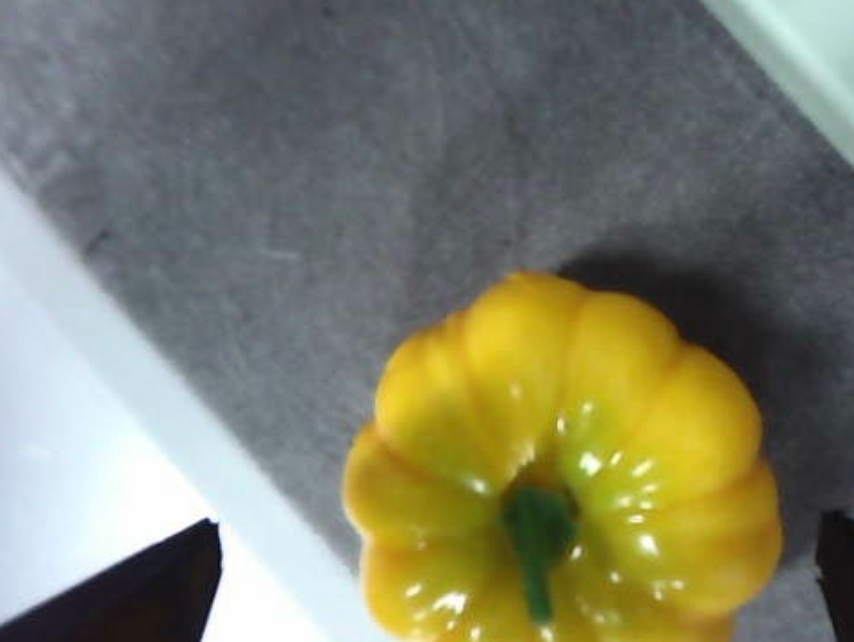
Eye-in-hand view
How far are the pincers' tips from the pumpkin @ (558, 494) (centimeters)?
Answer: About 1.3 cm.
